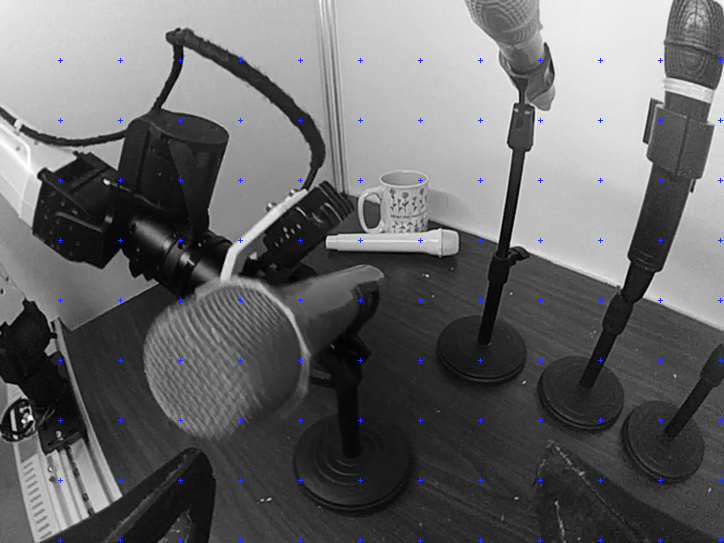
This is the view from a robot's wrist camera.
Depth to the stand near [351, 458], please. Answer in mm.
328 mm.
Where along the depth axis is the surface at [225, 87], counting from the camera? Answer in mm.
665 mm.
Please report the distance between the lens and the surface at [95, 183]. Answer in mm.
241 mm.
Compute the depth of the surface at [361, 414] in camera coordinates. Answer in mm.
385 mm.
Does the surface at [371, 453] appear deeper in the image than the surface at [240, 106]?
No.
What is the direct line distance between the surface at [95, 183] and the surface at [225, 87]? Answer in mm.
520 mm.
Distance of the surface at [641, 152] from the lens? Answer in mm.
470 mm.
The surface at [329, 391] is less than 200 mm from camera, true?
No.
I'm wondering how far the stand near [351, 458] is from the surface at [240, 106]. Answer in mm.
676 mm.
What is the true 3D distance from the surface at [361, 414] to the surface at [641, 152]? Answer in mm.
552 mm.
